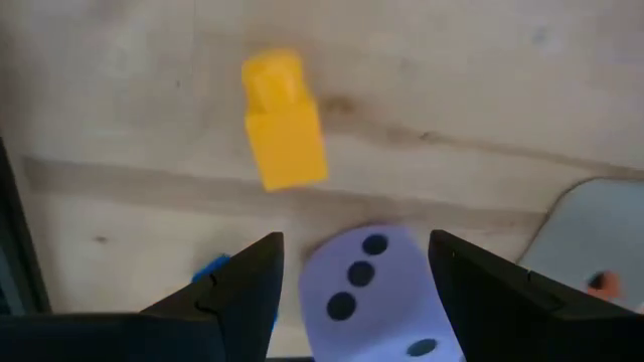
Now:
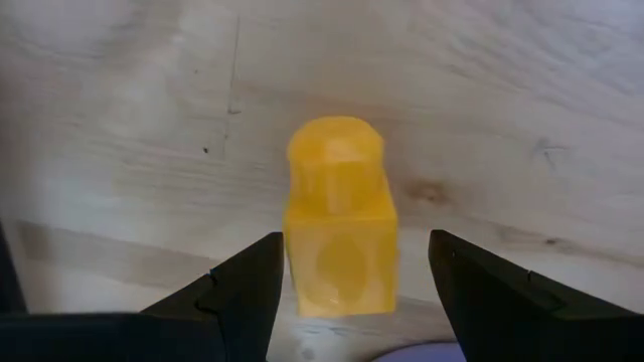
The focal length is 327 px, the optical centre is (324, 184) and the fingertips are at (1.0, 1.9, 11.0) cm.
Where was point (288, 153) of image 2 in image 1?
[242, 77]
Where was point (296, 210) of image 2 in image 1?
[253, 112]
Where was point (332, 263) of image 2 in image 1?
[280, 146]
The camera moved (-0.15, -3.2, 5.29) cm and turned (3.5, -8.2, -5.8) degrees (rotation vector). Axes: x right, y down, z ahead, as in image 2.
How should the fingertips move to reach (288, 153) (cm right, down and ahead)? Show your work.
Match in image 1: (242, 77)
Lens distortion: small
With the camera's turn undone = (242, 77) rotated by (-3.5, 8.2, 5.8) degrees = (301, 96)
Shift in y = 96 - 153 = -57 px
Pixels from centre = 96 - 184 = -88 px
Depth = (focal length · move down - pixels from centre · move ahead) / shift = (327 · (-3.2) - (-88) · 5.29) / (-57) = (-1046.4 - (-465.52)) / (-57) = -580.88 / (-57) = 10.2 cm
Right of the camera = (x - centre x) · depth / focal length = (288 - 324) · 10.2 / 327 = -1.1 cm
Down from the camera = (y - centre y) · depth / focal length = (153 - 184) · 10.2 / 327 = -1.0 cm
From the fingertips = (right, down, depth) - fingertips = (-1.1, -1.0, 10.2) - (1.0, 1.9, 11.0) = (-2.1, -2.9, -0.8) cm
Is that point where the fingertips would close? no
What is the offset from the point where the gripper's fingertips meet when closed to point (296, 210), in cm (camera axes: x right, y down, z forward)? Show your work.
Match in image 1: (253, 112)
Lens distortion: small
With the camera's turn undone = (253, 112) rotated by (-3.5, 8.2, 5.8) degrees = (308, 130)
Shift in y = 130 - 210 = -80 px
Pixels from centre = 130 - 184 = -54 px
Depth = (focal length · move down - pixels from centre · move ahead) / shift = (327 · (-3.2) - (-54) · 5.29) / (-80) = (-1046.4 - (-285.66)) / (-80) = -760.74 / (-80) = 9.5 cm
Right of the camera = (x - centre x) · depth / focal length = (296 - 324) · 9.5 / 327 = -0.8 cm
Down from the camera = (y - centre y) · depth / focal length = (210 - 184) · 9.5 / 327 = 0.8 cm
From the fingertips = (right, down, depth) - fingertips = (-0.8, 0.8, 9.5) - (1.0, 1.9, 11.0) = (-1.8, -1.1, -1.5) cm
Is that point where the fingertips would close? maybe
